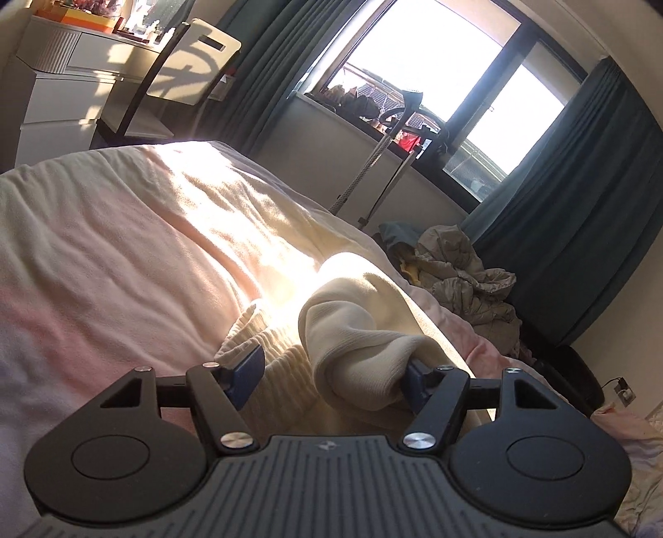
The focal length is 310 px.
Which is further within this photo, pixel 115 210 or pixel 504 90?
pixel 504 90

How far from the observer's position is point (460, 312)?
118.9 centimetres

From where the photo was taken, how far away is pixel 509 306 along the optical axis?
119.9 cm

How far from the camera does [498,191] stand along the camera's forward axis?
1422 mm

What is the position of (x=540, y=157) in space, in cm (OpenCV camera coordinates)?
(113.8, -63.7, 128.3)

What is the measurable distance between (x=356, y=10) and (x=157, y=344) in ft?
6.006

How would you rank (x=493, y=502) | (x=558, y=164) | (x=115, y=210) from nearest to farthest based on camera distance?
(x=493, y=502) < (x=115, y=210) < (x=558, y=164)

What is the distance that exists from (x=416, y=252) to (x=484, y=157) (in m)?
0.840

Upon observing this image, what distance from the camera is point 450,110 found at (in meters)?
1.539

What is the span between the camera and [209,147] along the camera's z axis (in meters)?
0.501

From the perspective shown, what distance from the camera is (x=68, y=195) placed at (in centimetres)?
19.7

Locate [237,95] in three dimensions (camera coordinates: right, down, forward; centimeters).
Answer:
(-50.5, -101.3, 147.3)

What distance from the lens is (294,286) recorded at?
359 millimetres

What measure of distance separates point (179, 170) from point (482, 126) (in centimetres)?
177.0

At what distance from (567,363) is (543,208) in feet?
3.248

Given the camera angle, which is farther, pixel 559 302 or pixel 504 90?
pixel 559 302

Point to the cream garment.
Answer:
(356, 335)

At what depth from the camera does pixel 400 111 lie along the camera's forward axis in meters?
1.229
